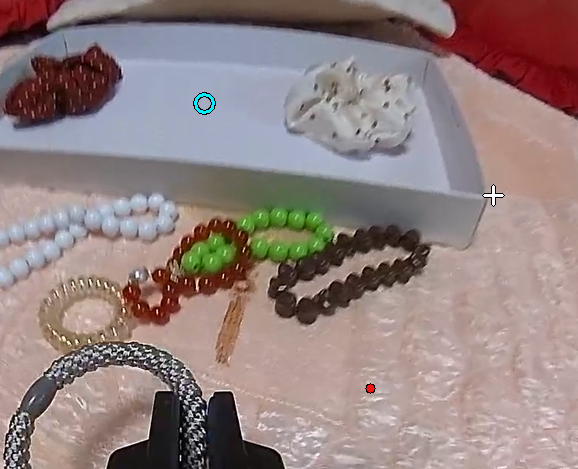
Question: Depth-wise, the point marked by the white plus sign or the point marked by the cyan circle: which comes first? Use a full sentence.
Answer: Comparing how far the point marked by the white plus sign and the point marked by the cyan circle are from the camera, the nearer is the point marked by the white plus sign.

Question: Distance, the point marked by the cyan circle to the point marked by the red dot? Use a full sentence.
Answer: The distance from the point marked by the cyan circle to the point marked by the red dot is 24.2 cm.

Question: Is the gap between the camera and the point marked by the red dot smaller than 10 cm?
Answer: Nope

